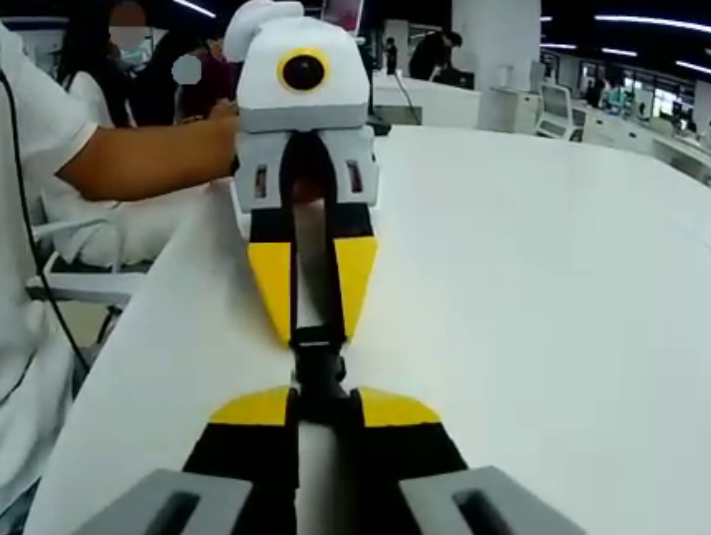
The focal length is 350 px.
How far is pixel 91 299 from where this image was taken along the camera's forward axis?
0.457 meters

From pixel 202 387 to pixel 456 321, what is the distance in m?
0.128

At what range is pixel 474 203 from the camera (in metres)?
0.329

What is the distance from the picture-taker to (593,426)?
117 mm

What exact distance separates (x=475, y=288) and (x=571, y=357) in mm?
74

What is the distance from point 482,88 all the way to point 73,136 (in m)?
4.978

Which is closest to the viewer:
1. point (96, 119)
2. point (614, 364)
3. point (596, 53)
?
point (614, 364)

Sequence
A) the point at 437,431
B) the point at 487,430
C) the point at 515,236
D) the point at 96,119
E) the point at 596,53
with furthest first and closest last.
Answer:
the point at 596,53, the point at 96,119, the point at 515,236, the point at 487,430, the point at 437,431

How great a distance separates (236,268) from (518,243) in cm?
21.3

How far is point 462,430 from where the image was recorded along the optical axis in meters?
0.122

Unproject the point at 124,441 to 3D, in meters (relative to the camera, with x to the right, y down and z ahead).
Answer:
(-0.086, 0.069, 0.100)

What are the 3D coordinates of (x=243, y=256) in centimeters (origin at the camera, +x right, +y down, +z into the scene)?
(-7.3, -0.7, 22.1)

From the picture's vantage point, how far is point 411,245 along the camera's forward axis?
248 millimetres

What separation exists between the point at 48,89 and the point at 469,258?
1.449 feet

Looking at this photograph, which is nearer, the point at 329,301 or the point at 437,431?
the point at 437,431

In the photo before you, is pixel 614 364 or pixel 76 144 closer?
pixel 614 364

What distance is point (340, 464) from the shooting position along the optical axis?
0.109 m

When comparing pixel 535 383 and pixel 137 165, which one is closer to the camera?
pixel 535 383

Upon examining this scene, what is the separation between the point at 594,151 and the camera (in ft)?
2.379

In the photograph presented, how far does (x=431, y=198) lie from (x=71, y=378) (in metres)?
0.450

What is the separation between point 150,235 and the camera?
72.4 centimetres

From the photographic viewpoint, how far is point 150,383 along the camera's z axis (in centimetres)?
12.7

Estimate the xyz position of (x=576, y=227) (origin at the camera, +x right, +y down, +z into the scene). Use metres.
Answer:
(0.224, -0.037, 0.301)
